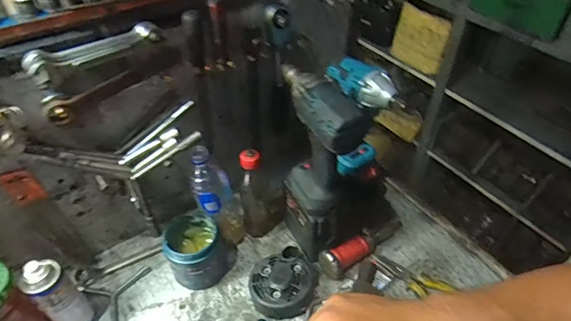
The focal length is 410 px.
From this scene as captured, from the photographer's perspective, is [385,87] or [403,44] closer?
[385,87]

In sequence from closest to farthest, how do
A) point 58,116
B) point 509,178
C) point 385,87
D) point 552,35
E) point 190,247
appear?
point 58,116, point 385,87, point 190,247, point 552,35, point 509,178

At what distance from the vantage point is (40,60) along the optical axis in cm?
47.8

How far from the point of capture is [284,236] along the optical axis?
2.536 feet

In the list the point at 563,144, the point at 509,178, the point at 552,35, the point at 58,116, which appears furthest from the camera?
the point at 509,178

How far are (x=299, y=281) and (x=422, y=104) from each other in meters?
1.334

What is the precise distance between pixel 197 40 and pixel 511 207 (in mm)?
1362

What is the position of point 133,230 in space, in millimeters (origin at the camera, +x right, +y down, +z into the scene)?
(-283, 133, 765)

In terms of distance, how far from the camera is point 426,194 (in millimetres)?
1843

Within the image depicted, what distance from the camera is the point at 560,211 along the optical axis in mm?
1344

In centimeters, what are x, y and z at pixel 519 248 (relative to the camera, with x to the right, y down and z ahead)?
(99.1, 37.4, 168.1)

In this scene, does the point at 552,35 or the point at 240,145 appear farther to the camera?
the point at 552,35

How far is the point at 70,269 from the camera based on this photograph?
0.702 meters

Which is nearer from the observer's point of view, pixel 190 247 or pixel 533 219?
pixel 190 247

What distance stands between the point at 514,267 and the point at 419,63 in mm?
968

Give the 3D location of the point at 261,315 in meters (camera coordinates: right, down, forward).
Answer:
(-0.039, 0.255, 0.654)

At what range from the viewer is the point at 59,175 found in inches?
24.27

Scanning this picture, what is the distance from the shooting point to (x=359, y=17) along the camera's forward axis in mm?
1702

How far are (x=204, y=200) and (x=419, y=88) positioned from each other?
1.339 meters

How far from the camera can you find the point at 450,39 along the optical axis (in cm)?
146.0

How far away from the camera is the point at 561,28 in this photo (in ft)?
3.615

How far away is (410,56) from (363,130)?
128.5cm

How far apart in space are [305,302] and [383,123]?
4.211 ft
